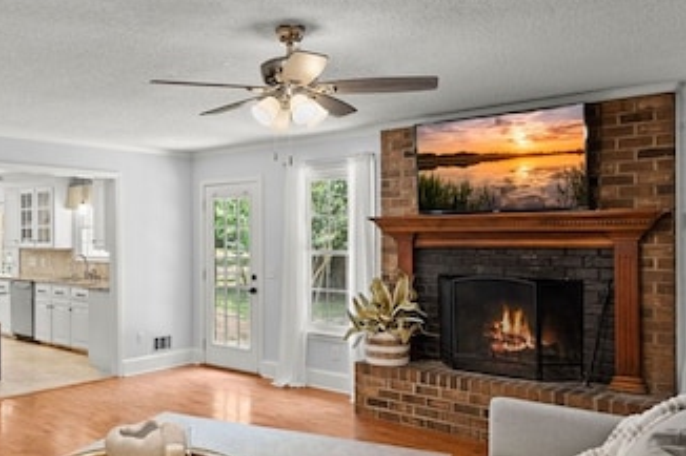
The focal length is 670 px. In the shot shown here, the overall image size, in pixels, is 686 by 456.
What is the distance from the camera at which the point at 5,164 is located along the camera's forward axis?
5.66 m

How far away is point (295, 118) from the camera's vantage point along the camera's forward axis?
10.5 ft

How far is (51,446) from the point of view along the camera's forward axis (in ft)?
14.0

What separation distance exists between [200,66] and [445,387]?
2927 millimetres

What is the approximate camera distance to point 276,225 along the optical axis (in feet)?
22.0

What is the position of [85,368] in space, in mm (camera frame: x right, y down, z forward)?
(-2823, 1541, 6926)

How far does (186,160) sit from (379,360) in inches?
132

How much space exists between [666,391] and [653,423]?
277 cm

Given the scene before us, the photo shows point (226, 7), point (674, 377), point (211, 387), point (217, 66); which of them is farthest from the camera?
point (211, 387)

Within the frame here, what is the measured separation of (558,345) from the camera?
505 centimetres

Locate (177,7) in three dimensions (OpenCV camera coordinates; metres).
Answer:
(-0.72, -0.95, 2.85)

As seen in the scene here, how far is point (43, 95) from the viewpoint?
435 cm

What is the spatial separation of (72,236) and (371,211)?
4700 millimetres

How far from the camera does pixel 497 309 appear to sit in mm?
5260

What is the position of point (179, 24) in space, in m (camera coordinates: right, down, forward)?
(-0.76, -0.94, 3.06)

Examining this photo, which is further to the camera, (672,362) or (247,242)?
(247,242)

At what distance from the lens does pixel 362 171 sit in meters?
6.06

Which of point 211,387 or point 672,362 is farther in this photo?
point 211,387

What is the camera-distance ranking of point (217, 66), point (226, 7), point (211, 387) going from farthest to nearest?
point (211, 387), point (217, 66), point (226, 7)

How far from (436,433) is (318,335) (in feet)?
5.60

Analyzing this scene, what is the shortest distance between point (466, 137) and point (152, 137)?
285 centimetres

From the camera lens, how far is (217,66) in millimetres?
3774
